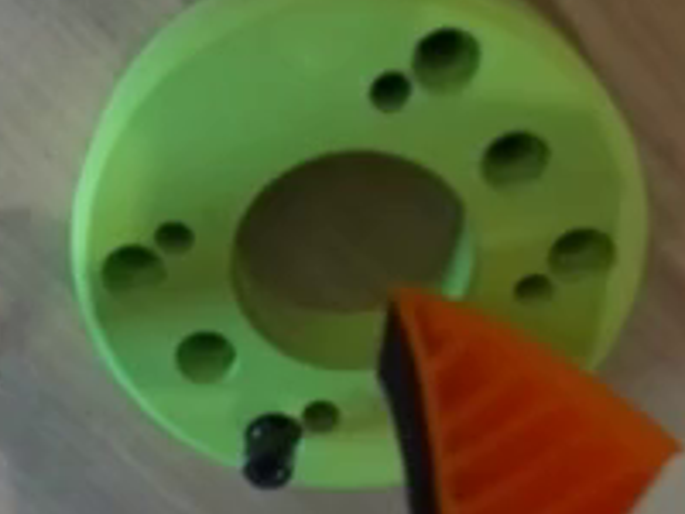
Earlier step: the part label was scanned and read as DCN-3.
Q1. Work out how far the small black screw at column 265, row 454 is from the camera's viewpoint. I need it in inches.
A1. 8.0

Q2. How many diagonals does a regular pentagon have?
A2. Five

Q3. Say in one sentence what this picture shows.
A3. A close-up, slightly blurry view of a round green part with holes in it, with an orange gripper finger reaching in from the lower right.

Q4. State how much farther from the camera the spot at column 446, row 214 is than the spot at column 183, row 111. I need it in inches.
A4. 1.2

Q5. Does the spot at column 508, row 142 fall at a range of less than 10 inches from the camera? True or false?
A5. True.

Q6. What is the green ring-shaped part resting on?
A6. A greyish-brown surface

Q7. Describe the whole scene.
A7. A thick green ring with a big round opening in the middle lies on a greyish-brown surface. Smaller holes are spread around the ring, and a shiny black object sits at one of them near the bottom edge. An orange, ridged finger with a dark edge comes in from the lower right and covers part of the ring.

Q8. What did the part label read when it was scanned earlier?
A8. DCN-3

